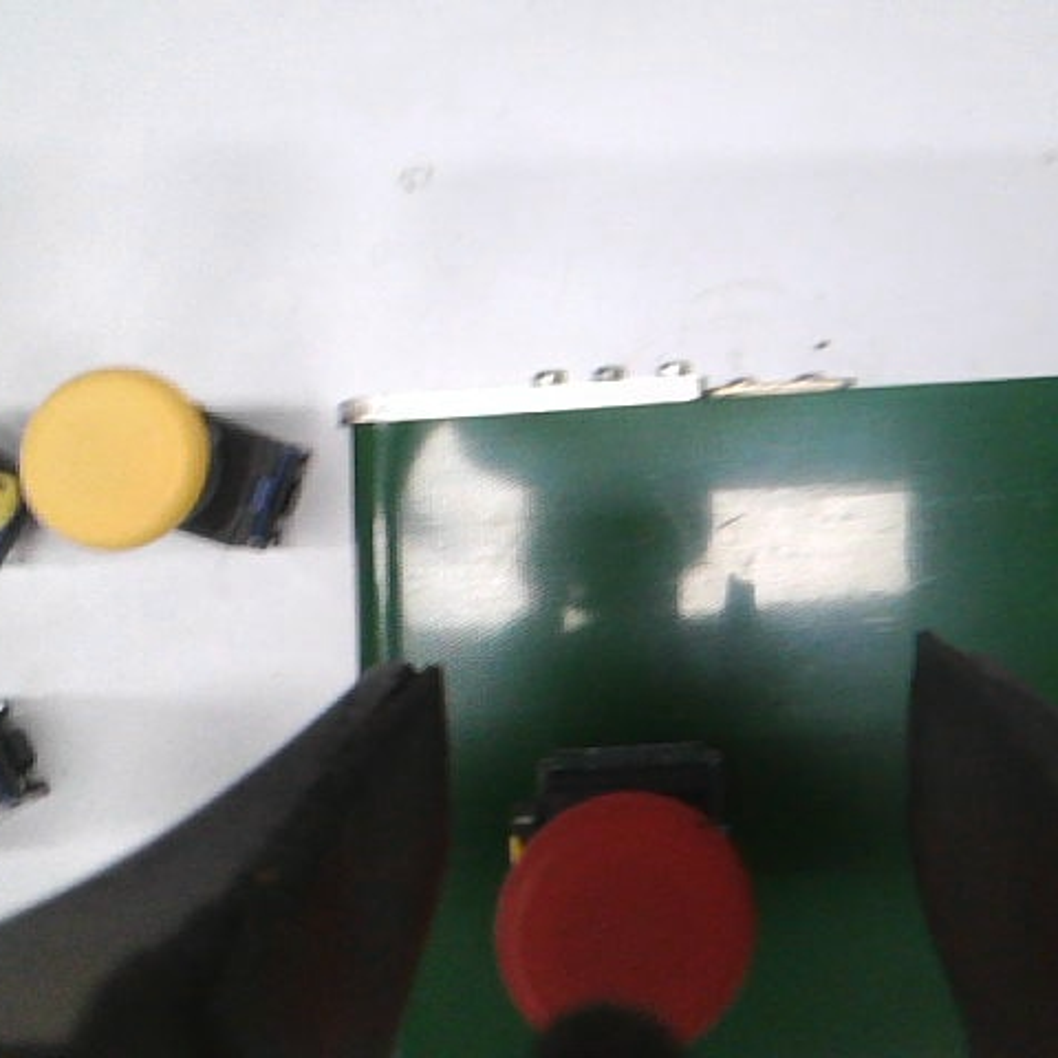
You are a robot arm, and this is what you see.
From the camera's view, is it untrue that the yellow button at x=115, y=450 is not to the right of the red button at x=624, y=909? Answer: no
Between the claim that the yellow button at x=115, y=450 is further left than the red button at x=624, y=909 and the claim that the red button at x=624, y=909 is further left than the yellow button at x=115, y=450, which is mistaken, the first claim or the second claim? Answer: the second claim
